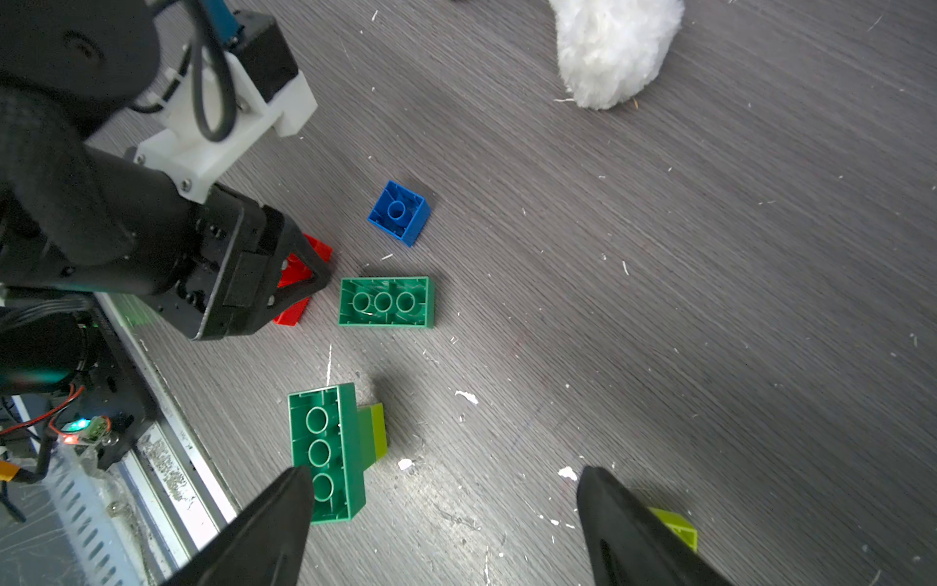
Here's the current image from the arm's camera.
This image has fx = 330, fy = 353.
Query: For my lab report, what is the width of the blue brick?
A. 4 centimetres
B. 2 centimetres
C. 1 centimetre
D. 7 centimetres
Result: A
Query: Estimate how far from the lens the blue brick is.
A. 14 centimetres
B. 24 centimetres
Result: B
